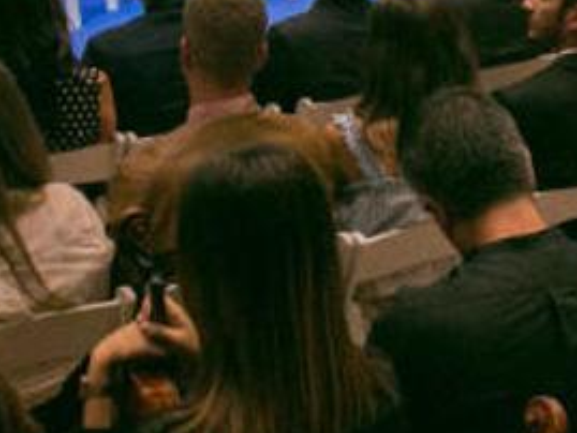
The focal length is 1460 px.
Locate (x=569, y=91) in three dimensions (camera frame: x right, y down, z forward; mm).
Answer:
(651, -290, 3357)

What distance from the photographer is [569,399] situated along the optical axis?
7.46 feet

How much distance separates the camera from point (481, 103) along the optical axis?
248 cm

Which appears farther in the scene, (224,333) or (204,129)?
(204,129)

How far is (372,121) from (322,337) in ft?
4.62

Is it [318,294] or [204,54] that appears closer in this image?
[318,294]

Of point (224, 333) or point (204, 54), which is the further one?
point (204, 54)

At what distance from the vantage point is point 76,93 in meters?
3.94

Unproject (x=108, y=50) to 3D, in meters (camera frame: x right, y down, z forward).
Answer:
(-0.50, -0.48, 4.28)

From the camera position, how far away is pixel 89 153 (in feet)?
12.4

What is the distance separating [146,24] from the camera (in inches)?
170

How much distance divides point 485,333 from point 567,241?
27 cm

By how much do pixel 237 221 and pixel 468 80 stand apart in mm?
1536

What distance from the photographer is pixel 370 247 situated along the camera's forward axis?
2.97 m

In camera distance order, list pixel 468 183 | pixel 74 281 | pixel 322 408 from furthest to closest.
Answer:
pixel 74 281 → pixel 468 183 → pixel 322 408

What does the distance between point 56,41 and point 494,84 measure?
1.32 metres

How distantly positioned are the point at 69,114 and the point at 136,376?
1654mm

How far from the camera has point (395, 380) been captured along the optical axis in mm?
2268

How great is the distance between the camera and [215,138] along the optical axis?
3167 mm

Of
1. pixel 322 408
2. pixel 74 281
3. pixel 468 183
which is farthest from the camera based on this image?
pixel 74 281

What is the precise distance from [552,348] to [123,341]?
680 mm

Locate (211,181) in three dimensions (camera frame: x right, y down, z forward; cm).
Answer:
(-10, -5, 206)

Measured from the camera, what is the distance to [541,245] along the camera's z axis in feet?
7.71
